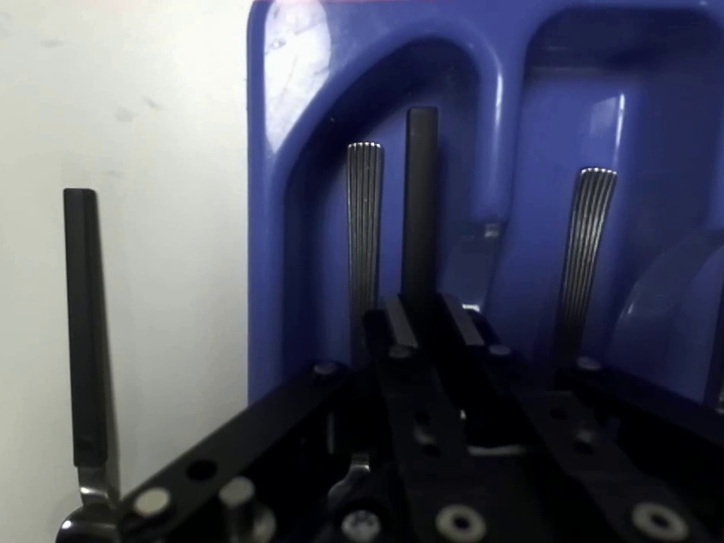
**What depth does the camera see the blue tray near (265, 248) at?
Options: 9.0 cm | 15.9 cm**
15.9 cm

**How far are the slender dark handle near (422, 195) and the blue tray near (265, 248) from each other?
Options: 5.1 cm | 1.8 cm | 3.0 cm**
5.1 cm

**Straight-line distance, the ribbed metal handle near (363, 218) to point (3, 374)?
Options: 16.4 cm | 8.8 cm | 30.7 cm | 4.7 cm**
16.4 cm

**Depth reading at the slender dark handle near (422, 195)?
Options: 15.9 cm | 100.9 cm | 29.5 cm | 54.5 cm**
15.9 cm

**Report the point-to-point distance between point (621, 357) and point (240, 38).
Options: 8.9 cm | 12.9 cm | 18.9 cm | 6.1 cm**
18.9 cm

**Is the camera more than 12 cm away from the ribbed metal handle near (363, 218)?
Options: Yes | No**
Yes

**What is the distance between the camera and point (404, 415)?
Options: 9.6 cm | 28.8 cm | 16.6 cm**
9.6 cm

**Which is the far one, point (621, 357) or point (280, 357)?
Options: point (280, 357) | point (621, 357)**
point (621, 357)

